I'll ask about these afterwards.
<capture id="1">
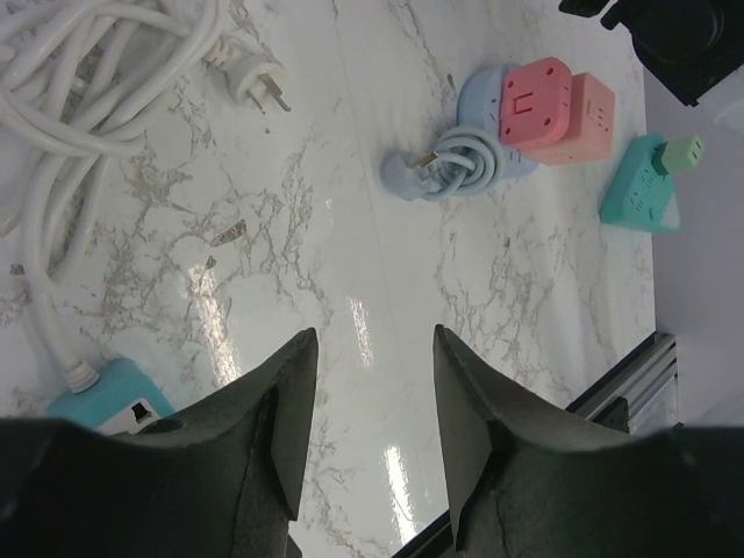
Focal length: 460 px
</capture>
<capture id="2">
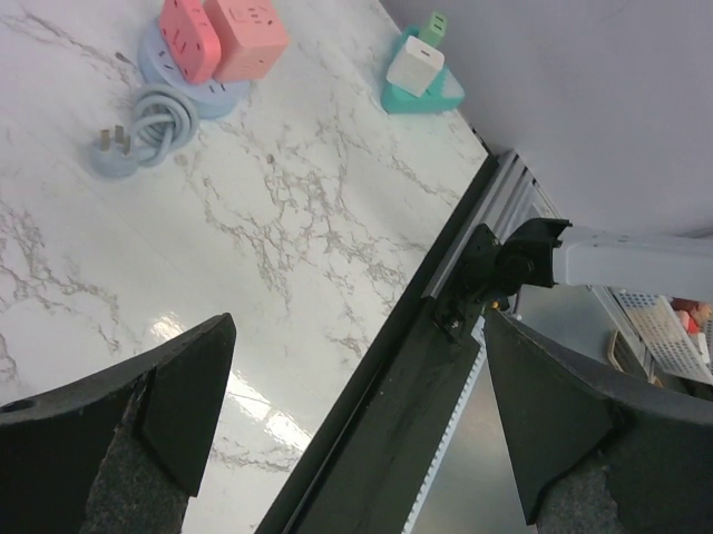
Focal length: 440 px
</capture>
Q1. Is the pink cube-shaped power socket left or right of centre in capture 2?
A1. Left.

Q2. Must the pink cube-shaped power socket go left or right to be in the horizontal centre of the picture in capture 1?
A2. Left.

